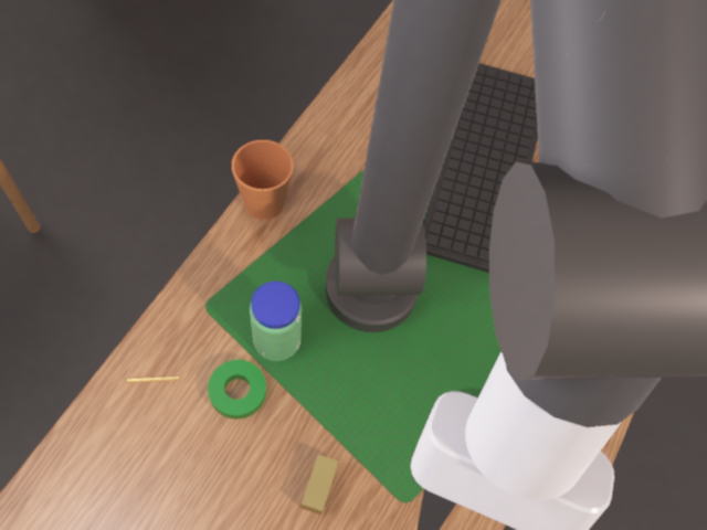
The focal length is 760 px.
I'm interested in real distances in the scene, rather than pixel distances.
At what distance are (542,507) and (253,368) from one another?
1.894 feet

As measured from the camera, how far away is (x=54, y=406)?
1658 mm

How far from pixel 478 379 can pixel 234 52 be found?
1456 mm

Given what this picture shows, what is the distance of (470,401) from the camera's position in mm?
459

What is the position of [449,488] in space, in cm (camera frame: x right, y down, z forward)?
(5.7, 13.2, 45.2)

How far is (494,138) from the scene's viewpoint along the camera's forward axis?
1152mm

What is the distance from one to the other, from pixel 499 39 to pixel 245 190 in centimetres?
54.2

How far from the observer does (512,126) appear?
1161mm

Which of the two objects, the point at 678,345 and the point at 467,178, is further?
the point at 467,178

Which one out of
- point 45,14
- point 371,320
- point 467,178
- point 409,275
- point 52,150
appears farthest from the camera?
point 45,14

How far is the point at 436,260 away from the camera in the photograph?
3.501 feet

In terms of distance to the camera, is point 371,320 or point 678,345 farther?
point 371,320

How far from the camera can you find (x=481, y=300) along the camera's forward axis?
104.4cm

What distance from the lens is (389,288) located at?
3.028ft

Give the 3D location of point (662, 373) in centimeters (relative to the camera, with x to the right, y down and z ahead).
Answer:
(13.0, 4.6, 32.2)

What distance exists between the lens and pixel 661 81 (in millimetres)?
285

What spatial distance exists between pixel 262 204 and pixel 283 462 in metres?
0.338
